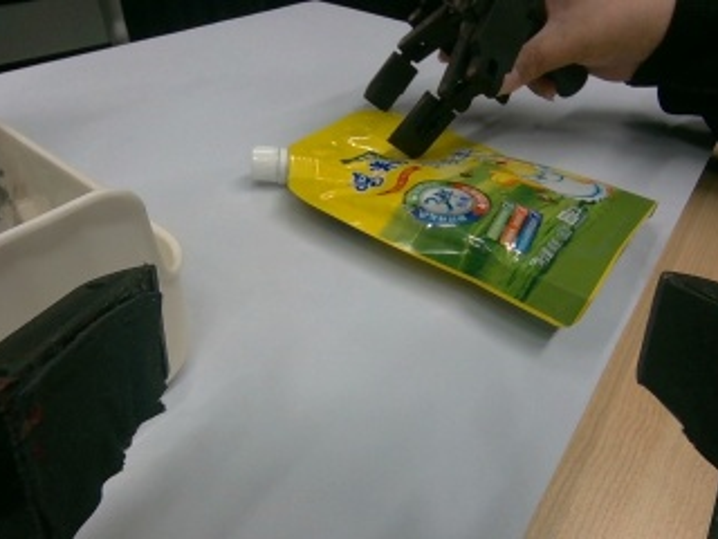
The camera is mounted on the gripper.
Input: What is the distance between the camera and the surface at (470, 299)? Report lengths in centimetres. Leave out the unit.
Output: 22.8
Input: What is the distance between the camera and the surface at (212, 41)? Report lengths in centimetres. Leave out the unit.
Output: 49.7
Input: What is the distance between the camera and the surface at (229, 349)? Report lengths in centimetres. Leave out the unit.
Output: 19.8
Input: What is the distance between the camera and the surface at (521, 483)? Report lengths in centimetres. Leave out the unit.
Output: 16.3
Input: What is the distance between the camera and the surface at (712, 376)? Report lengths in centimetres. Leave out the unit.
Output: 7.5
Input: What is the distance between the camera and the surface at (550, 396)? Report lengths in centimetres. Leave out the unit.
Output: 19.0
